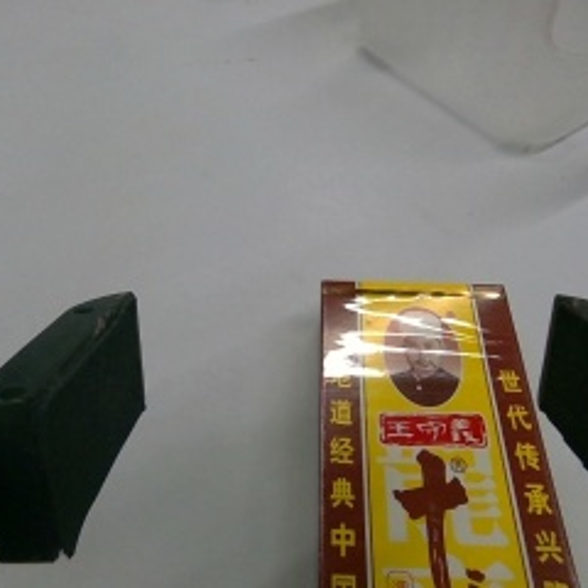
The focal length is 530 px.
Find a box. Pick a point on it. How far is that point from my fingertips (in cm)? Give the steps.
Where the fingertips would meet: at (337, 329), depth ≈ 11.4 cm
Box: at (439, 442), depth ≈ 13.7 cm
Ahead = object depth - fingertip depth = 13.7 - 11.4 = 2.3 cm
Right of the fingertips ≈ 2.9 cm
Down from the fingertips ≈ 3.1 cm
Straight-line distance = √(ahead² + right² + down²) = √(2.3² + 2.9² + 3.1²) = 4.8 cm
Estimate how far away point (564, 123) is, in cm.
23.6
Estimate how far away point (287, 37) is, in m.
0.311
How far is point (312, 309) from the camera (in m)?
0.196
